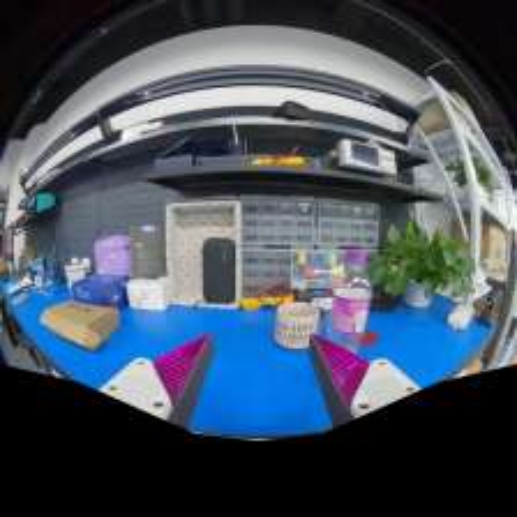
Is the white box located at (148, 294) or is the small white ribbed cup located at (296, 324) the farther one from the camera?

the white box

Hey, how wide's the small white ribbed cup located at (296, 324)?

around 89 mm

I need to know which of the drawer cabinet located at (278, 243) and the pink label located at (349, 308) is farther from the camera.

the drawer cabinet

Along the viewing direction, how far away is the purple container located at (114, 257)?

around 631 mm

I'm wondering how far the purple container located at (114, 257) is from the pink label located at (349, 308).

around 784 mm

